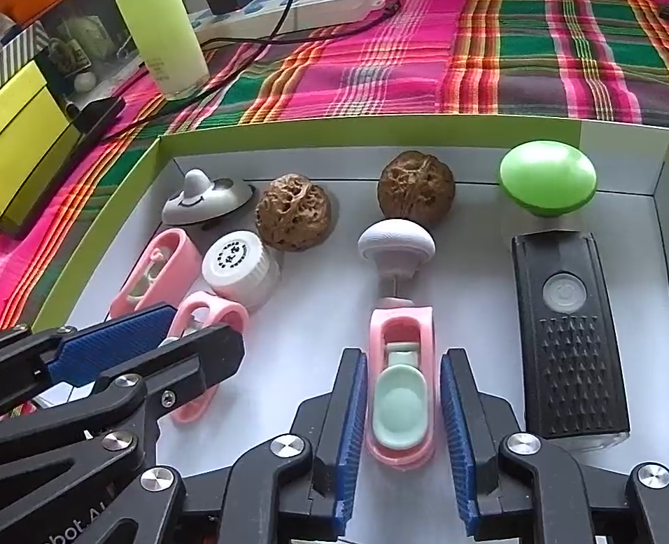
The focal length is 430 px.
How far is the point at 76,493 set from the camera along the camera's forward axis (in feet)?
0.210

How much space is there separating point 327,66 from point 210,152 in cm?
10.9

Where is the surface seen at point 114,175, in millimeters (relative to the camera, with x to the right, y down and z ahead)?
(-164, -68, 282)

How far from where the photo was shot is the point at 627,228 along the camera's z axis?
0.438ft

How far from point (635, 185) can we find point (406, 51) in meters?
0.185

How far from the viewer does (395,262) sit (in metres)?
0.142

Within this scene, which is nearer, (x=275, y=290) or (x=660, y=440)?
(x=660, y=440)

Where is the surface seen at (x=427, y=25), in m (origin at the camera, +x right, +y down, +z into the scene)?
(0.065, -0.187, 0.282)

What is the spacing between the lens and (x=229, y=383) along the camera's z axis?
0.498ft

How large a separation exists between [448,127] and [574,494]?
13.1cm

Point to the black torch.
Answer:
(571, 346)

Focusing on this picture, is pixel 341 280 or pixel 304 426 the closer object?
pixel 304 426

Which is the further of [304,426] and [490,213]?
[490,213]

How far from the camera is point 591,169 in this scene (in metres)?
0.117

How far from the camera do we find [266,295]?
16.6 centimetres

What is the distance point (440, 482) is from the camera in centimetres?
11.0

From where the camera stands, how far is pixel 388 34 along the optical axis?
289 mm

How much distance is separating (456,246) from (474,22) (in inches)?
8.55
